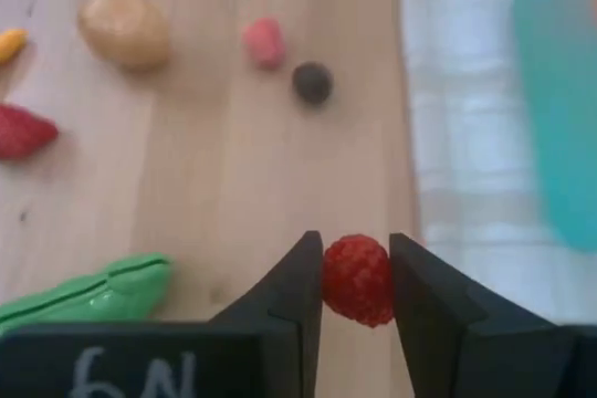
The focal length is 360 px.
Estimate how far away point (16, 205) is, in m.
0.210
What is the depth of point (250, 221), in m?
0.204
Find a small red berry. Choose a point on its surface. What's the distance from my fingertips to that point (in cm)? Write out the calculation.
Where the fingertips would meet: pixel (353, 256), depth ≈ 10.9 cm
Small red berry: pixel (356, 290), depth ≈ 9.8 cm
Forward = object depth - fingertip depth = 9.8 - 10.9 = -1.1 cm
Right of the fingertips ≈ 0.0 cm
Down from the fingertips ≈ 0.7 cm
Total distance = √(forward² + right² + down²) = √((-1.1)² + 0.0² + 0.7²) = 1.3 cm
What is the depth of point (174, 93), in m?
0.235
